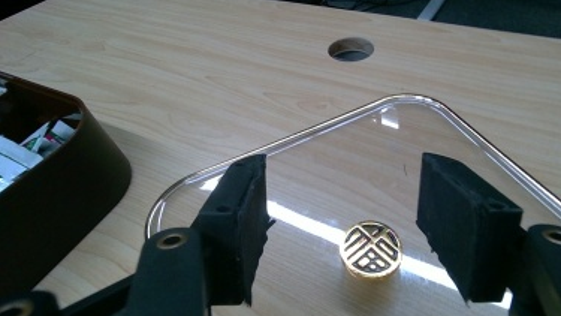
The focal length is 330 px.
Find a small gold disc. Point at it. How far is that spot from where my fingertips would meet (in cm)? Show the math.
Where the fingertips would meet: at (340, 173), depth: about 11.2 cm
Small gold disc: at (371, 244), depth: about 17.3 cm
Ahead = object depth - fingertip depth = 17.3 - 11.2 = 6.1 cm
Right of the fingertips: about 2.1 cm
Down from the fingertips: about 4.2 cm
Straight-line distance = sqrt(ahead^2 + right^2 + down^2) = sqrt(6.1^2 + 2.1^2 + 4.2^2) = 7.7 cm
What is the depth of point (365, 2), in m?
1.843
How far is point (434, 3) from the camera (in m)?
1.711
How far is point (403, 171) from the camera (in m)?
0.238
